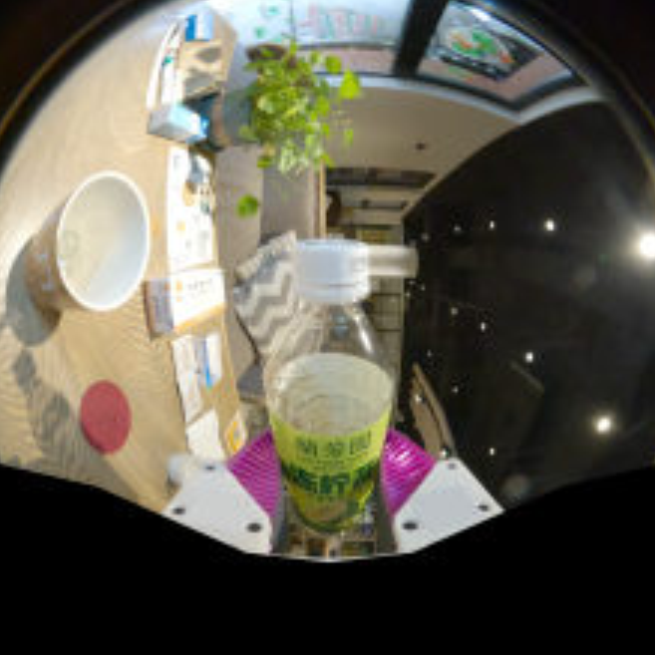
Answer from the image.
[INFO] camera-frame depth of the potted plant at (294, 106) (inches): 11.9
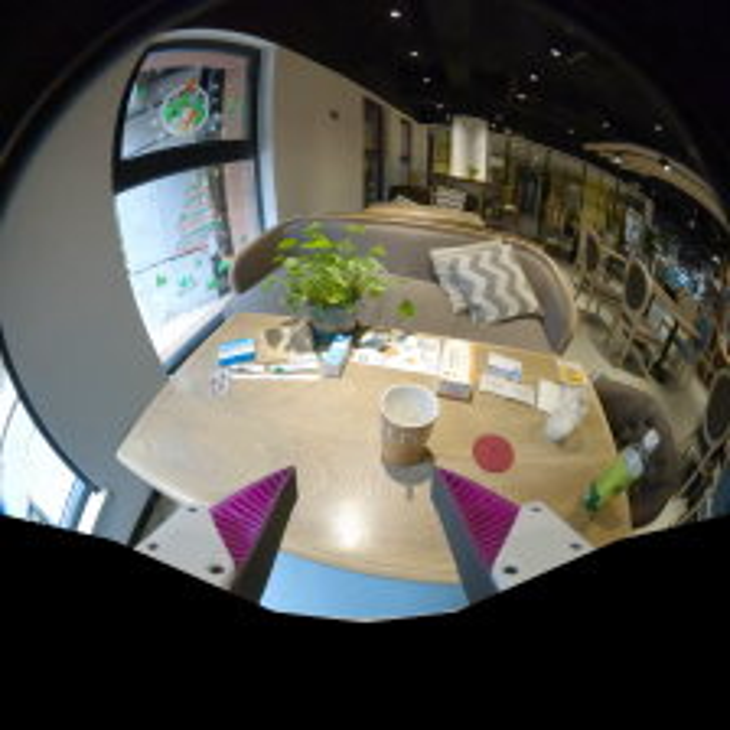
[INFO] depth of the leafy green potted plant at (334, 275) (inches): 25.4
